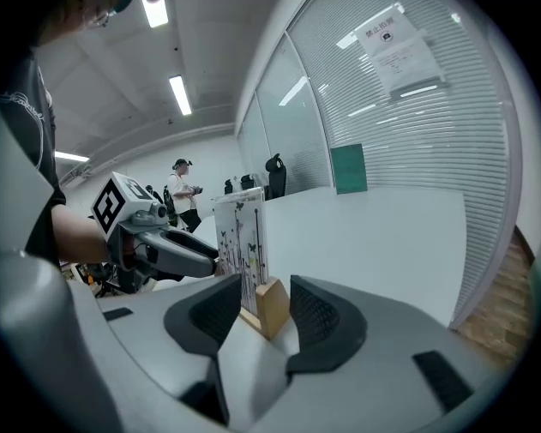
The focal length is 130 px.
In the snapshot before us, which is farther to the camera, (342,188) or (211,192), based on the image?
(211,192)

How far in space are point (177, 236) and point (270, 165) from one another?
4.818ft

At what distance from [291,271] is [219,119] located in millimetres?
4404

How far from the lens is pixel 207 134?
137.77 inches

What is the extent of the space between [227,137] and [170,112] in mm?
1946

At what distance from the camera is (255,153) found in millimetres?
2634

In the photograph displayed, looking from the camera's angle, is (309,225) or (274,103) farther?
(274,103)

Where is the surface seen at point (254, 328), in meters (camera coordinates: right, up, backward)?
(-0.019, -0.135, -0.127)

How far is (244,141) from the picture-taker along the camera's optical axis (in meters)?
3.060

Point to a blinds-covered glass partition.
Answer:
[407, 126]

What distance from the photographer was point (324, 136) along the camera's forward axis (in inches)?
35.03

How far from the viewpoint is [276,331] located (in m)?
0.119

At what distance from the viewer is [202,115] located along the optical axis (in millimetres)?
2890

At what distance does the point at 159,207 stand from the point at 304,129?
135.1 cm

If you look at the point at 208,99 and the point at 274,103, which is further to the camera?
the point at 208,99

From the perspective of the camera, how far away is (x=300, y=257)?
0.825 feet

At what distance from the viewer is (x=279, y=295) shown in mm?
119

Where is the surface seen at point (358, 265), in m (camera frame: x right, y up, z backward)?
(0.146, -0.081, -0.184)
